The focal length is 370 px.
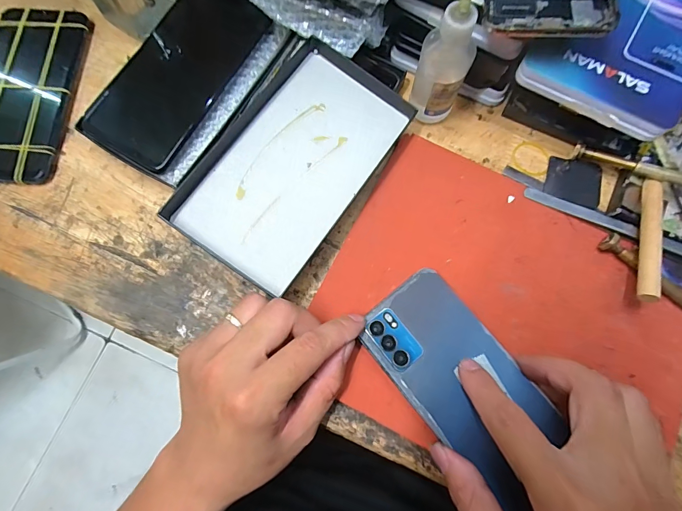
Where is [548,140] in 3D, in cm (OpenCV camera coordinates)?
(16.5, -9.1, 29.7)

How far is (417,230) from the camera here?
28.0cm

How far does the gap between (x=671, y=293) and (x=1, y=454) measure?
1277 millimetres

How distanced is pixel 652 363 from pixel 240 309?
0.279 metres

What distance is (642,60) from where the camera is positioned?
0.241m

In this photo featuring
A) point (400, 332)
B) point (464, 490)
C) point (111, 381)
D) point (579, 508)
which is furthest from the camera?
point (111, 381)

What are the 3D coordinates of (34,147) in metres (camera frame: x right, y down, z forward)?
(-0.232, -0.082, 0.283)

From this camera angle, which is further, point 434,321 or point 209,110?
point 209,110

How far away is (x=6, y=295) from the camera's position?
948 mm

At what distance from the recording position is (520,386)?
0.238 metres

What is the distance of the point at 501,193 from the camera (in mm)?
283

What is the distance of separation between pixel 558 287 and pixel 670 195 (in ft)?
0.370

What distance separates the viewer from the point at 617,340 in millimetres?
260

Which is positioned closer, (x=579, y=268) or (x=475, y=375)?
(x=475, y=375)

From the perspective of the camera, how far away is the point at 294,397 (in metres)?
0.233

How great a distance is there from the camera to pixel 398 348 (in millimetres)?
247

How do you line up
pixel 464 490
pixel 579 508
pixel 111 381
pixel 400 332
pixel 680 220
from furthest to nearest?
pixel 111 381
pixel 680 220
pixel 400 332
pixel 464 490
pixel 579 508

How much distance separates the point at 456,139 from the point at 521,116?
55 millimetres

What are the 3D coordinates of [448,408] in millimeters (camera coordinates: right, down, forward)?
(68, 98, 238)

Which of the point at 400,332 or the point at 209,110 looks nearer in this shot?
the point at 400,332

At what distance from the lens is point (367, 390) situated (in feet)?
0.840

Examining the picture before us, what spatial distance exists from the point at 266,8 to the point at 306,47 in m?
0.042

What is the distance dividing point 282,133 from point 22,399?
1.061 meters
